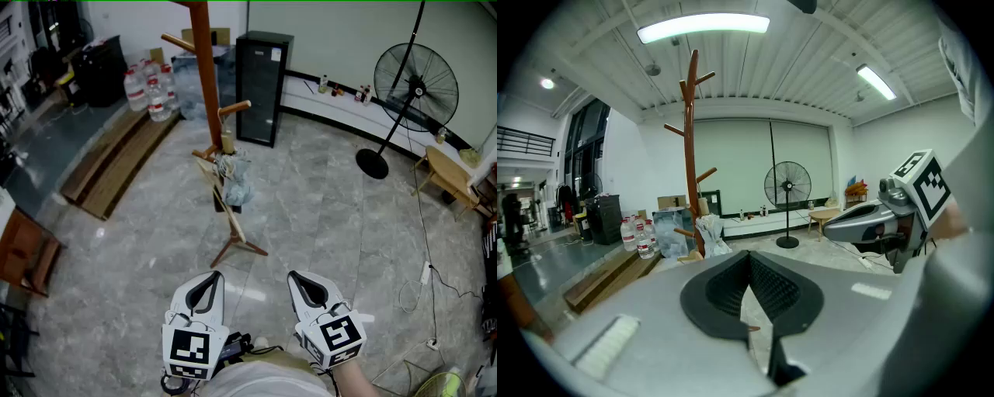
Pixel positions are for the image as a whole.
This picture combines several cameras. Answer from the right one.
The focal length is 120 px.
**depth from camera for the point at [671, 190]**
1.98 metres.

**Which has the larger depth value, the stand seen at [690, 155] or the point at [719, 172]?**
The point at [719, 172].

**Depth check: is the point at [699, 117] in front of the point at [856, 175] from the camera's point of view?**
Yes.

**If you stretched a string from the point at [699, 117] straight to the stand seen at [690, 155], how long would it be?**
2.38 metres.

